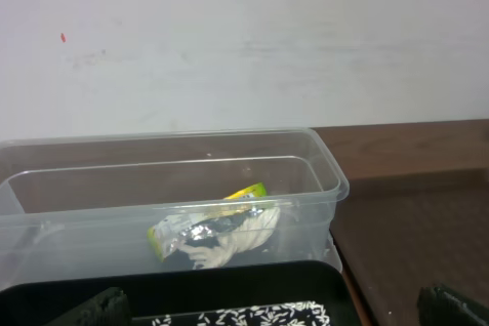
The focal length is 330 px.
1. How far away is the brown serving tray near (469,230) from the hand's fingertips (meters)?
Roughly 0.35 meters.
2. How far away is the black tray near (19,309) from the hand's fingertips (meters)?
Roughly 0.25 meters.
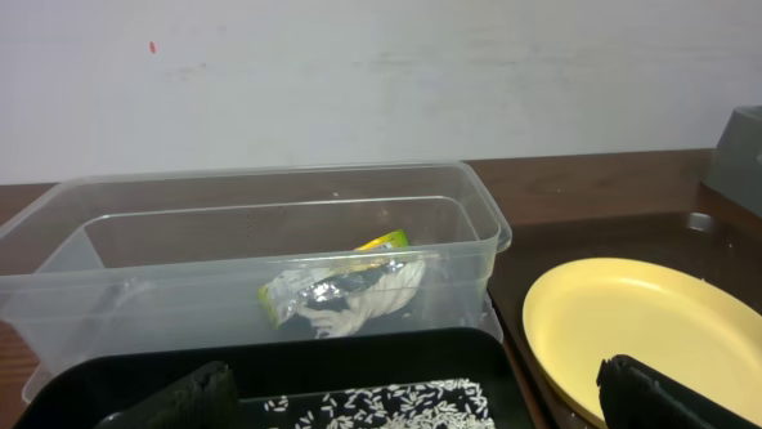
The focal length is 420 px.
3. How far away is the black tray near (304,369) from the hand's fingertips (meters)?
Roughly 0.19 meters.
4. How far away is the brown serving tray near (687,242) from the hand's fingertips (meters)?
Roughly 0.44 meters.
